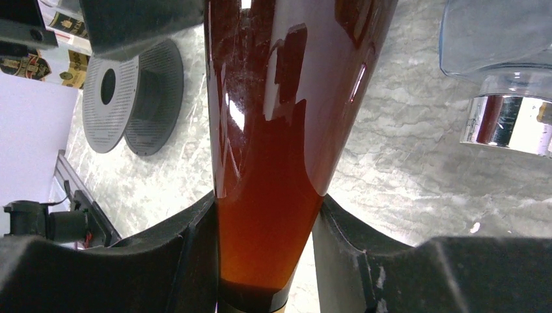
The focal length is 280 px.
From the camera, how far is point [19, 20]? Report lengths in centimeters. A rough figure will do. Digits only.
15
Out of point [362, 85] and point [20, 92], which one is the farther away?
point [20, 92]
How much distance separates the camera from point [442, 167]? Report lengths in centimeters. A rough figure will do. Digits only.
20
